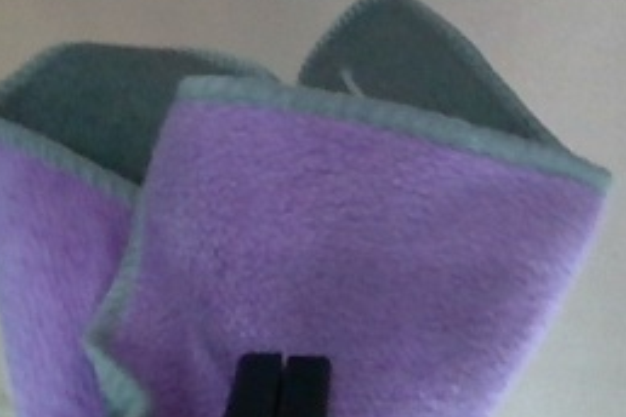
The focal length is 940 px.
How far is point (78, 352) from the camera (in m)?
0.18
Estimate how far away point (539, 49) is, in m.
0.46
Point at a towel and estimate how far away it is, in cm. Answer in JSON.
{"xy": [374, 214], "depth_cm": 16.2}
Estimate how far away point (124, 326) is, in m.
0.16
